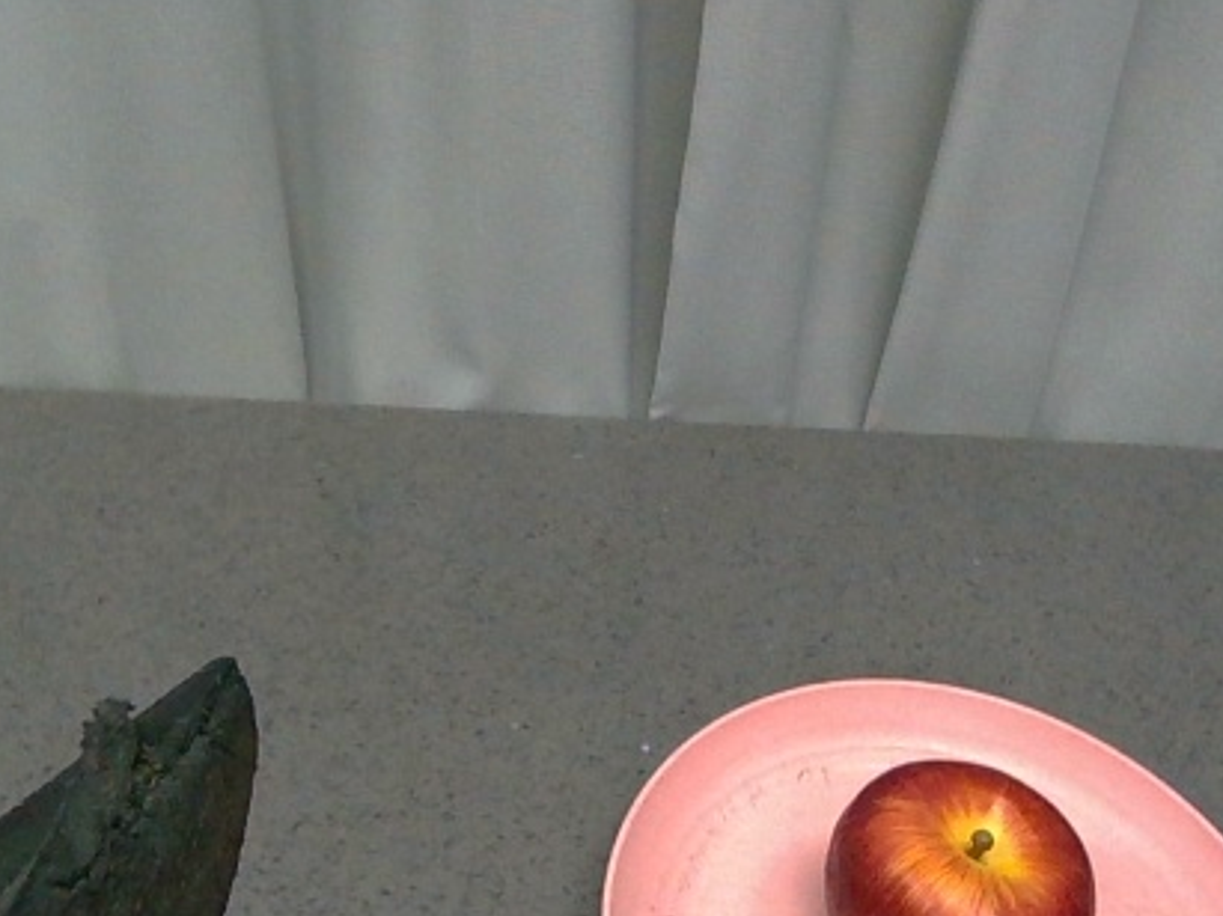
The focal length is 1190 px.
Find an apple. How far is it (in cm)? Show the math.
Pixel: (959, 872)
Endpoints: (828, 905), (1093, 905)
Span in pixels = 1093 - 828 = 265 px
Actual span ≈ 7.6 cm
Depth = focal length × actual span / span in pixels = 1190 × 7.6 / 265 = 34.1 cm
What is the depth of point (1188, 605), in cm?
58.2
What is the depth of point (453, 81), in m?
0.590
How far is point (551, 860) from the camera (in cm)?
42.6
